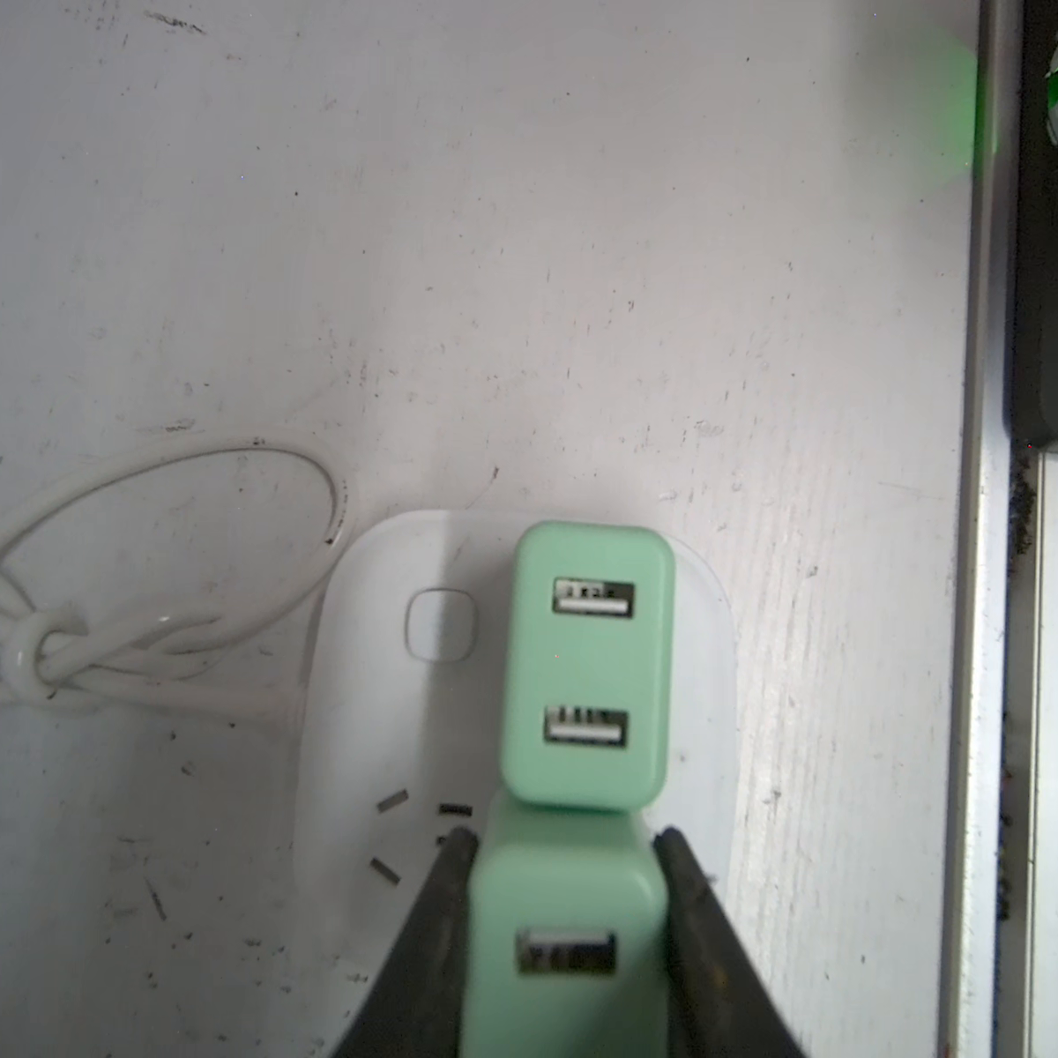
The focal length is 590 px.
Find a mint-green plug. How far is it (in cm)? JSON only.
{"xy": [563, 945], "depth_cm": 7.5}
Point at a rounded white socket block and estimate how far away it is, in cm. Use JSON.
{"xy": [378, 716], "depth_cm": 13.4}
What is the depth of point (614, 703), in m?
0.091
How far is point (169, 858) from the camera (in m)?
0.160
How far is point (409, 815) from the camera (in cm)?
13.2
